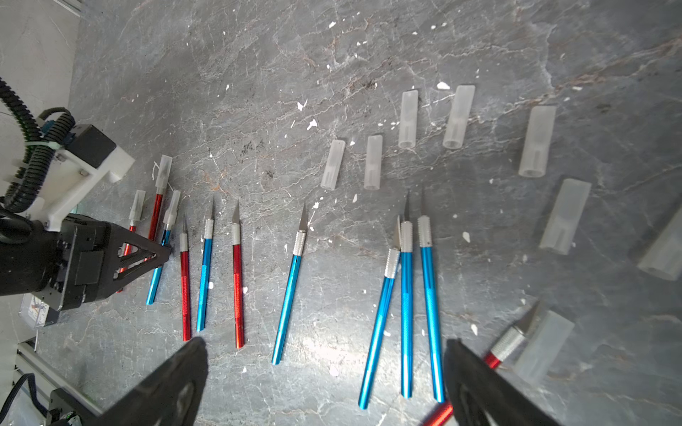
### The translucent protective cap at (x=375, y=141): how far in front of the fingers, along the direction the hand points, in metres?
Looks like 0.134 m.

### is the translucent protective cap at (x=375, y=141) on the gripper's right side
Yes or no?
yes

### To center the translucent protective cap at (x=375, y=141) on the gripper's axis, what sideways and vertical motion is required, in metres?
The gripper should go 0.036 m to the right and 0.050 m up.

